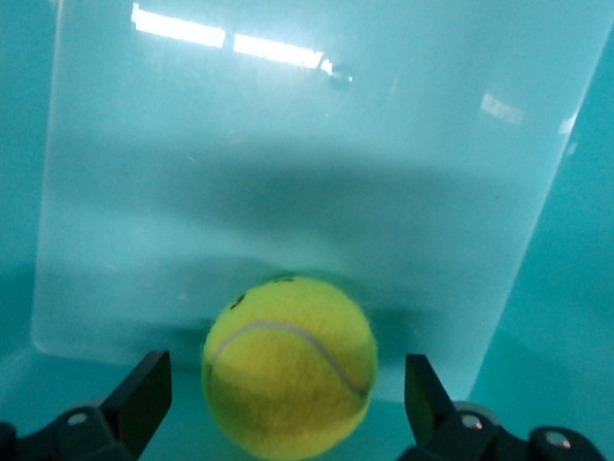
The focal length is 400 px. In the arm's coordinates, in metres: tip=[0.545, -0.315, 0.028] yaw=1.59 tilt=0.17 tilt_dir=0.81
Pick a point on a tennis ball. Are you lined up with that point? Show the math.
Tennis ball: pixel (291, 366)
Where the gripper would land: (291, 363)
Gap right in the image ~ -0.001 m
Gap up in the image ~ 0.010 m
Image right, in the arm's axes = (cos(yaw), sin(yaw)) = (cos(1.59), sin(1.59)) = (-0.019, 1.000)
Image up, in the arm's axes = (-sin(yaw), cos(yaw)) = (-1.000, -0.019)
Move = gap right * image right + gap up * image up = -0.001 * (-0.019, 1.000) + 0.010 * (-1.000, -0.019) = (-0.010, -0.001) m
Goal = tip + move = (0.545, -0.315) + (-0.010, -0.001) = (0.535, -0.316) m
Distance to move = sqrt((-0.010)**2 + (-0.001)**2) = 0.010 m
Lined up (within 0.02 m)? 0.010 < 0.02, so yes
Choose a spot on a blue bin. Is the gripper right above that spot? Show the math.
Blue bin: pixel (295, 125)
Where the gripper would land: (291, 363)
Gap right in the image ~ 0.006 m
Gap up in the image ~ 0.095 m
Image right, in the arm's axes = (cos(yaw), sin(yaw)) = (cos(1.59), sin(1.59)) = (-0.019, 1.000)
Image up, in the arm's axes = (-sin(yaw), cos(yaw)) = (-1.000, -0.019)
Move = gap right * image right + gap up * image up = 0.006 * (-0.019, 1.000) + 0.095 * (-1.000, -0.019) = (-0.095, 0.004) m
Goal = tip + move = (0.545, -0.315) + (-0.095, 0.004) = (0.450, -0.311) m
Distance to move = sqrt((-0.095)**2 + 0.004**2) = 0.095 m
Lined up (within 0.02 m)? 0.095 >= 0.02, so no
